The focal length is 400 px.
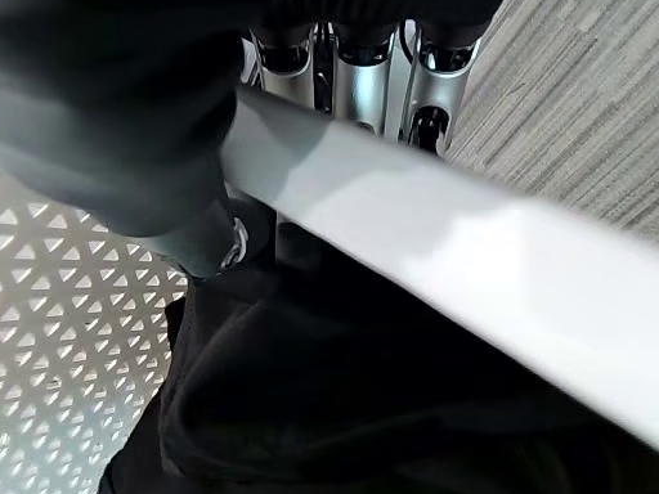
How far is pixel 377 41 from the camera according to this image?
102 millimetres

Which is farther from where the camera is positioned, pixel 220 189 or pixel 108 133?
pixel 220 189

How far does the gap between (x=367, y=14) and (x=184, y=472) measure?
5.81 inches

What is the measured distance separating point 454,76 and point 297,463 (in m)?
0.119

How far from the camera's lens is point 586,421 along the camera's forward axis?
4.38 inches

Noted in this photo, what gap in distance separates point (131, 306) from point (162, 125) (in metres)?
0.179

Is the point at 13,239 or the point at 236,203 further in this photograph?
the point at 13,239

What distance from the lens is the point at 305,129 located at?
89 millimetres

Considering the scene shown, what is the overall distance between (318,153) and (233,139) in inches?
0.93

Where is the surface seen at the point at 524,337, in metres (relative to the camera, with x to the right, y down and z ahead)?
(0.034, 0.016, 0.069)

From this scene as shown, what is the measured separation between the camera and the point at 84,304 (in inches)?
7.62

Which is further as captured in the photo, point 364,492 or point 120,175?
point 364,492

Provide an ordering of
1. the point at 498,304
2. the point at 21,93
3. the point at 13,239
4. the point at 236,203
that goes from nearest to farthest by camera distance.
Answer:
the point at 21,93 → the point at 498,304 → the point at 236,203 → the point at 13,239

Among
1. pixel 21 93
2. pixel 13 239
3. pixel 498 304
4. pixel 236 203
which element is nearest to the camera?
pixel 21 93

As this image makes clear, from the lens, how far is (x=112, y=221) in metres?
0.070

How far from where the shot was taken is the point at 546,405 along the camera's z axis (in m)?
0.108

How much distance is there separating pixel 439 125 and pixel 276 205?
0.058 metres

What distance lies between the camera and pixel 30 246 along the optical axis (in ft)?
0.546

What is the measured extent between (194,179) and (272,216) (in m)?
0.041

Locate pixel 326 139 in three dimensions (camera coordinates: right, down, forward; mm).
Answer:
(-1, -23, 87)

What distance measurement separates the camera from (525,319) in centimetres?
6.9

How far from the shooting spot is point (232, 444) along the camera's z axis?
0.408 feet

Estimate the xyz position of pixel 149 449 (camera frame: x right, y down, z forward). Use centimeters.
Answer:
(-7.3, 8.2, 16.4)
